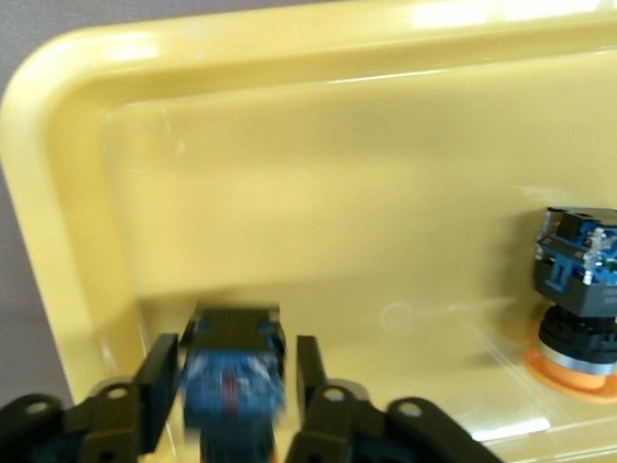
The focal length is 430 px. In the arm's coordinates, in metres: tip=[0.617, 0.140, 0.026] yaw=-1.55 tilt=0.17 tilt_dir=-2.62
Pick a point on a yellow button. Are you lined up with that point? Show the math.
Yellow button: pixel (232, 378)
Where the gripper would land: (239, 358)
Offset right in the image ≈ -0.003 m
Offset up in the image ≈ 0.009 m (measured in the arm's xy plane; from this camera angle, the point appears below the landing spot)
Image right, in the arm's axes = (cos(yaw), sin(yaw)) = (cos(-1.55), sin(-1.55)) = (0.021, -1.000)
Image up, in the arm's axes = (-sin(yaw), cos(yaw)) = (1.000, 0.021)
Move = offset right × image right + offset up × image up = -0.003 × (0.021, -1.000) + 0.009 × (1.000, 0.021) = (0.009, 0.003) m
Target = tip + move = (0.617, 0.140) + (0.009, 0.003) = (0.626, 0.143) m
Length of the move = √(0.009² + 0.003²) = 0.009 m
Lined up (within 0.02 m)? 0.009 < 0.02, so yes
